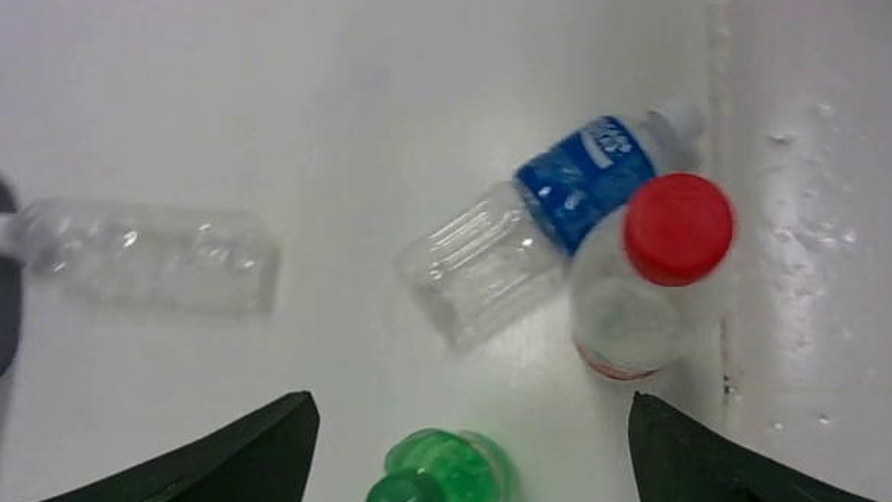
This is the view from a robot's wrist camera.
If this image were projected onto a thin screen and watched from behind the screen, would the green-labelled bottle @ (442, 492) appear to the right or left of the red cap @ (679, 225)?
right
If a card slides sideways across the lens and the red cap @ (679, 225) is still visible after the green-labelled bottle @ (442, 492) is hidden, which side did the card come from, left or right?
left
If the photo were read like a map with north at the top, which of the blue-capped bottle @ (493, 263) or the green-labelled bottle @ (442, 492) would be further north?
the blue-capped bottle
